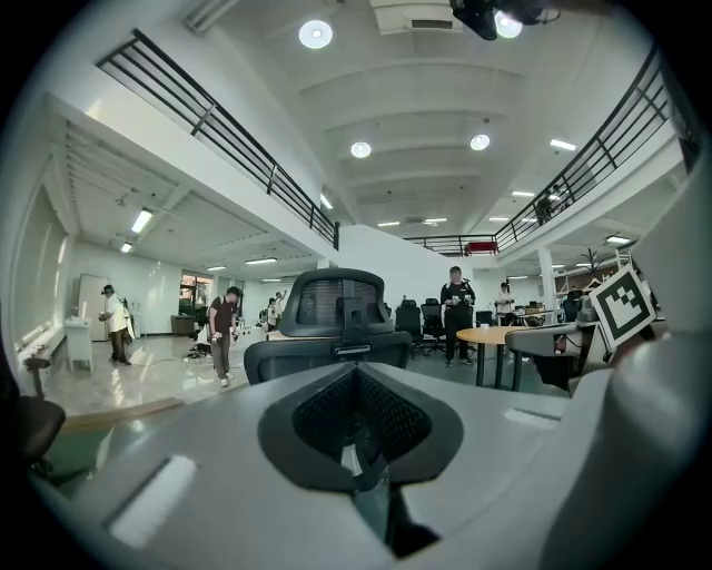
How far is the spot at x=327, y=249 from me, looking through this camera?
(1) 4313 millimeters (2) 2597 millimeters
1
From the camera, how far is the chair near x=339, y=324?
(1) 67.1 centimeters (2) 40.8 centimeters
2
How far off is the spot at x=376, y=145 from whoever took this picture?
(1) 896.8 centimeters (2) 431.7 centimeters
2
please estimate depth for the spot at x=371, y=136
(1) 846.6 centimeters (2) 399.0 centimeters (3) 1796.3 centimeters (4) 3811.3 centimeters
2
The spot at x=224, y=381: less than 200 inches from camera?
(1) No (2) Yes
2
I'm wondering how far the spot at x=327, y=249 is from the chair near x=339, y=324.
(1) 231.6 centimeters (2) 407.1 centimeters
2
